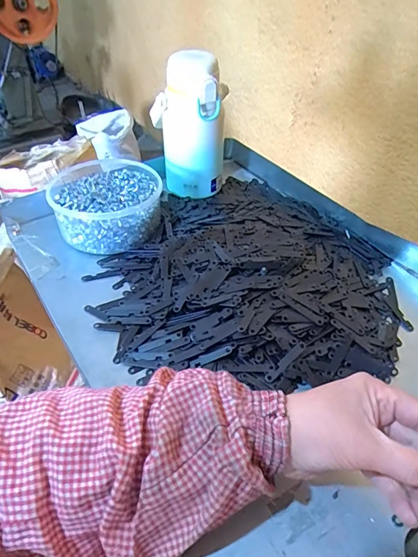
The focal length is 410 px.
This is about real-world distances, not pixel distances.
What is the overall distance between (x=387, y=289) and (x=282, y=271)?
0.134 m

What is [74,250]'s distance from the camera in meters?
0.550

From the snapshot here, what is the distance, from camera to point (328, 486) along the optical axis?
32.7 centimetres

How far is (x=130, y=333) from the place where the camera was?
437mm

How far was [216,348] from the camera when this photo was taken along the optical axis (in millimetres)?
408

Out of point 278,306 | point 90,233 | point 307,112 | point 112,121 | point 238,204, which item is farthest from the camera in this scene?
point 112,121

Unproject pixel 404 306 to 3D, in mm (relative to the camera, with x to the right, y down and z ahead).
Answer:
(225, 33, 473)

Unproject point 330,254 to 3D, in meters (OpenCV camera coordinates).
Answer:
(0.156, -0.031, 0.526)

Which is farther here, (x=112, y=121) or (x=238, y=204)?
(x=112, y=121)

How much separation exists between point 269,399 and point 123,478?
109mm

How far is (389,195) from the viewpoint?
1370mm

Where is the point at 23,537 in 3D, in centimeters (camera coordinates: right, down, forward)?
(-11.9, 16.6, 26.2)

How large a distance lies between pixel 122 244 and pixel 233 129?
1558 millimetres

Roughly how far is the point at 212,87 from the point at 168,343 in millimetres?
339

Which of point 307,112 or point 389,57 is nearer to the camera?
point 389,57

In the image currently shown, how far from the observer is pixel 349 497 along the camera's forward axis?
0.321 m

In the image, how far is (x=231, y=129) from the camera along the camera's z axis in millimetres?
1957

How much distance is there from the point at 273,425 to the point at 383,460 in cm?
7.0

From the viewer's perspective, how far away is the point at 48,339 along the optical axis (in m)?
1.302

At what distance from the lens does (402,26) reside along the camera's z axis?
1171mm

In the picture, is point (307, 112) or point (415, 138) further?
point (307, 112)

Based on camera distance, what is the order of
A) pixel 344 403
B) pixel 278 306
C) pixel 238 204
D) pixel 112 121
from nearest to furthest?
pixel 344 403
pixel 278 306
pixel 238 204
pixel 112 121

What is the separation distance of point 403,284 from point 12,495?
45.3 centimetres
